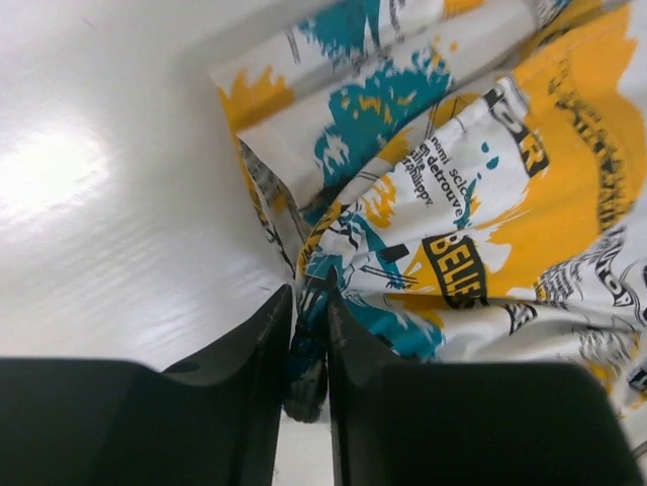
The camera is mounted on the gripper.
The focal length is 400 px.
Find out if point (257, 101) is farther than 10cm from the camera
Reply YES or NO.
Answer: YES
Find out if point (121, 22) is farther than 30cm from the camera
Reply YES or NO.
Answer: NO
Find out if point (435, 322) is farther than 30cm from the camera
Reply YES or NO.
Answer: NO
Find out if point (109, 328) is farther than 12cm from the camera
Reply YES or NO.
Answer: YES
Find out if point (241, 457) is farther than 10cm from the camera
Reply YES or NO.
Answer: NO
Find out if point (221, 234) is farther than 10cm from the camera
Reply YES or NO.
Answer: YES
